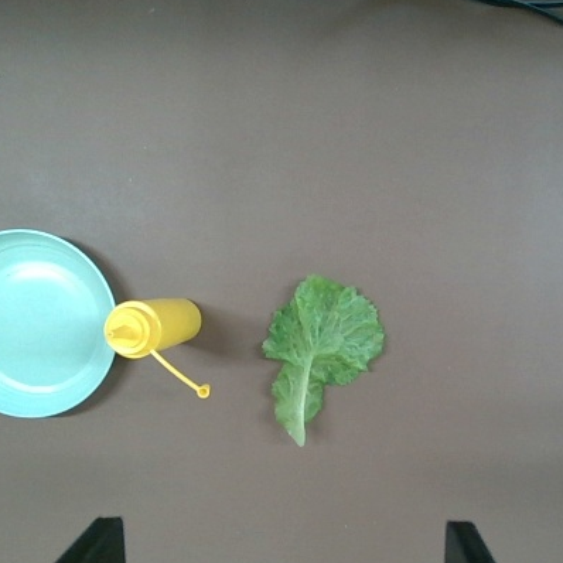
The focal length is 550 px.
The green lettuce leaf lies to the gripper's right.
Depth-wise, along the approach, the green lettuce leaf lies in front of the fingers by 41 cm.
The vertical component of the green lettuce leaf's offset from the gripper axis, in the wrist image, is 1 cm up.
